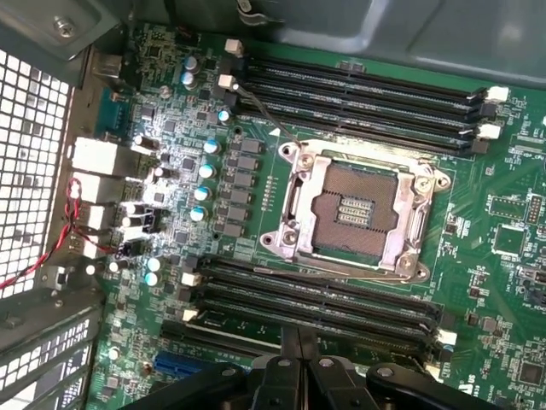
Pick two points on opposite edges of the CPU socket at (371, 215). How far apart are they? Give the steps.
Real size ≈ 8.3 cm
Opposite edges: (285, 197), (424, 227)
Size in the image = √((424 − 285)² + (227 − 197)²) = 142 px
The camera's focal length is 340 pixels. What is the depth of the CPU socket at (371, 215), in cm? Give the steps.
Distance = focal length × real size / size in the image = 340 × 8.3 / 142 = 19.9 cm
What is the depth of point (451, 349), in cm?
18.5
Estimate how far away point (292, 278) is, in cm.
20.2
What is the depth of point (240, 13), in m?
0.183
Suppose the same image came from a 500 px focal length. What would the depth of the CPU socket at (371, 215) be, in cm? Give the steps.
Distance = focal length × real size / size in the image = 500 × 8.3 / 142 = 29.2 cm
